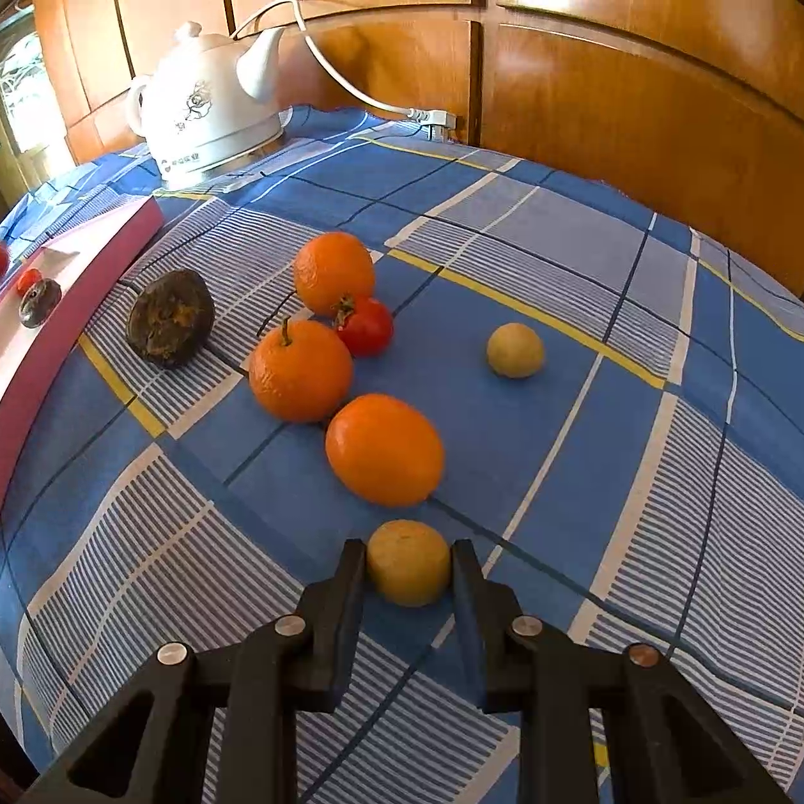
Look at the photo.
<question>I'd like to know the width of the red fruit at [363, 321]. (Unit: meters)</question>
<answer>0.024 m</answer>
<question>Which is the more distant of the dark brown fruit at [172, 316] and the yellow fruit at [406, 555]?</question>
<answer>the dark brown fruit</answer>
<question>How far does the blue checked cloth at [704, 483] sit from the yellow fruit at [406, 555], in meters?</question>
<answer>0.134 m</answer>
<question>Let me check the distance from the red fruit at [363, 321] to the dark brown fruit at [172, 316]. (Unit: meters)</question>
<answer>0.093 m</answer>
